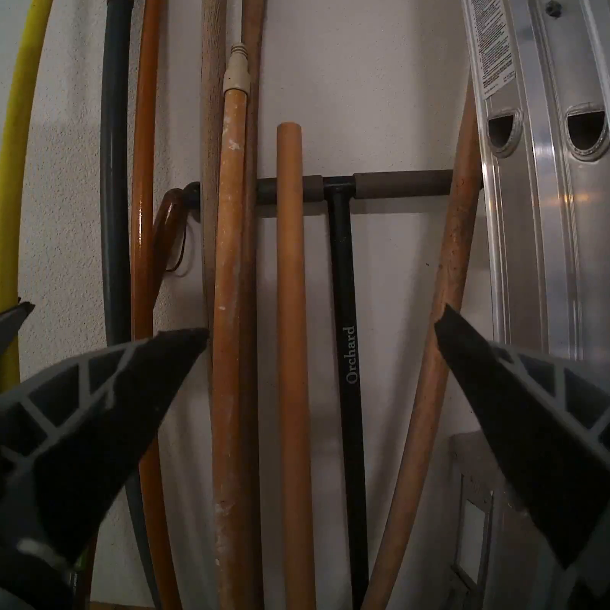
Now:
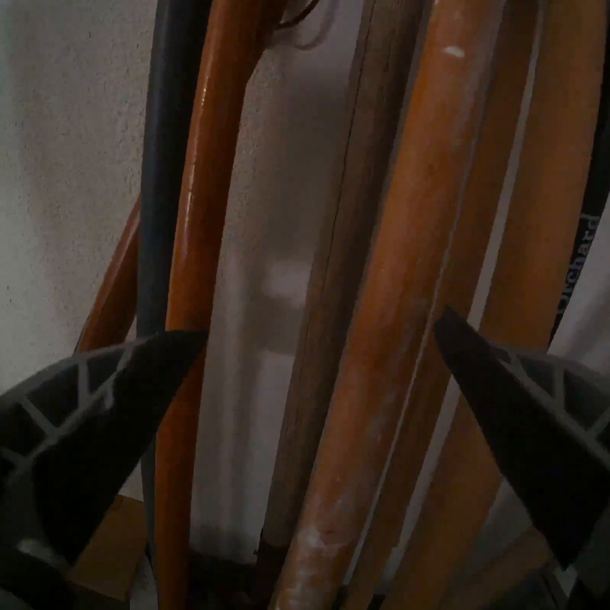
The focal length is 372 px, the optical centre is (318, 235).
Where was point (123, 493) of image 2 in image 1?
[125, 604]
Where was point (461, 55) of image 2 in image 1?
[224, 309]
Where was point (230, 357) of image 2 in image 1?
[178, 469]
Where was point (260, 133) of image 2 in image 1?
[166, 326]
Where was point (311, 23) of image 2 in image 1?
[182, 263]
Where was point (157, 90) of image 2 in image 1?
[110, 328]
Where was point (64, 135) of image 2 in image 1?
[47, 348]
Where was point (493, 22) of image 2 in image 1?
[235, 291]
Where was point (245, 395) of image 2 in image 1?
[194, 495]
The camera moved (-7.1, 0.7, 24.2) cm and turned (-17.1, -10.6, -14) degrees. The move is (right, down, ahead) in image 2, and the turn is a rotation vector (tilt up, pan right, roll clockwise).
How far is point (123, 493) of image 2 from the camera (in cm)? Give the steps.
Same point in image 1: (125, 604)
Lens distortion: too large to triangulate
Depth by eye ≈ 47.4 cm
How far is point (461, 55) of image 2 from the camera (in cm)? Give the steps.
Same point in image 1: (224, 309)
Lens distortion: too large to triangulate
Depth by eye ≈ 11.5 cm
